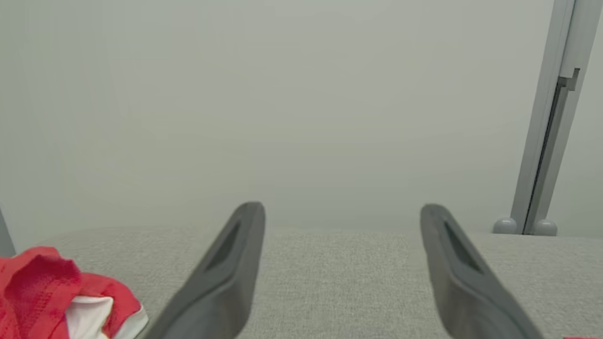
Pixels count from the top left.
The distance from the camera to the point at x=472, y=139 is 0.641 meters.
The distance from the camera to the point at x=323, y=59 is 0.638 meters.
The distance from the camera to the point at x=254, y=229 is 0.097 meters.
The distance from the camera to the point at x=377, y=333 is 0.273 meters.
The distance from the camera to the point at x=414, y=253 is 0.378 meters.
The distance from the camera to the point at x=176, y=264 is 0.378 meters.
